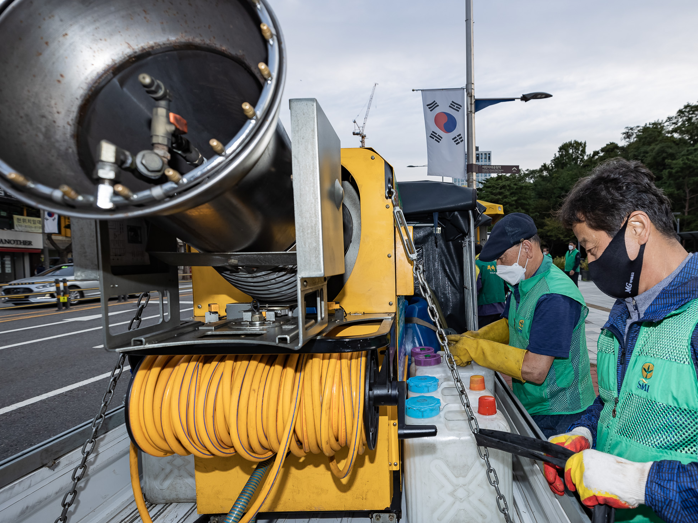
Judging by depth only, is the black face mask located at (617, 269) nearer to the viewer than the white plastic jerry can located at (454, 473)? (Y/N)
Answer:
Y.
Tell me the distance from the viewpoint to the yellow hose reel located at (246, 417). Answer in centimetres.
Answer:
103.2 centimetres.
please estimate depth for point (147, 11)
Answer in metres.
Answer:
Looks like 0.836 metres.
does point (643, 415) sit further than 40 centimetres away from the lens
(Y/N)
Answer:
Y.
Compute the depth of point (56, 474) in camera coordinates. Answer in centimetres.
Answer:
Close to 126.9 centimetres.
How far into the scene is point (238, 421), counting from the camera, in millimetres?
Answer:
That's 1028 millimetres.
